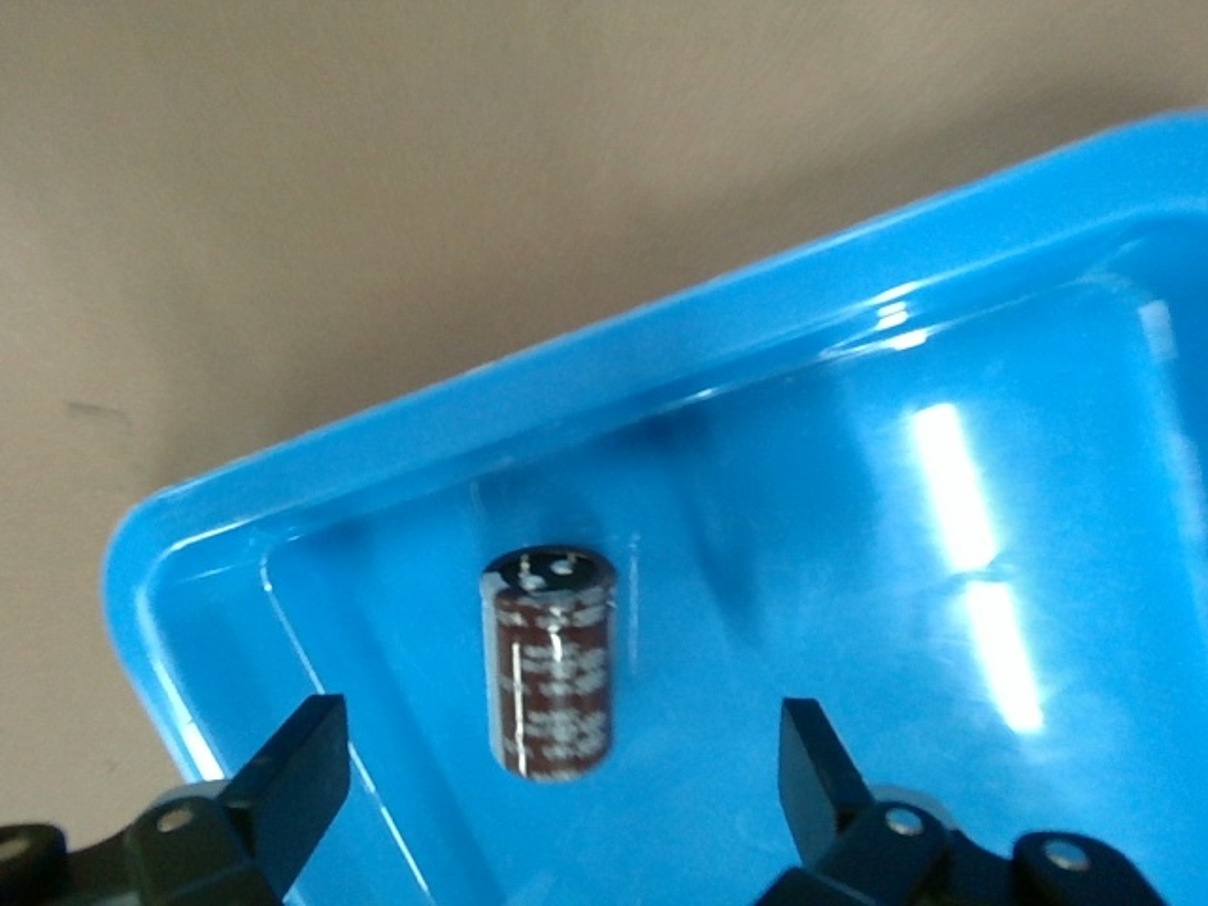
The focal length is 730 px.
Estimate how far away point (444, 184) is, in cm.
16.0
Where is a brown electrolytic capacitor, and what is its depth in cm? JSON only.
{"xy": [552, 661], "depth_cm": 15.8}
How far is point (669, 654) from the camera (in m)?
0.182
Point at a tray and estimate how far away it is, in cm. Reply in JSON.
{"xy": [569, 361], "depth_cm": 13.2}
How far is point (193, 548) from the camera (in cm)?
16.5
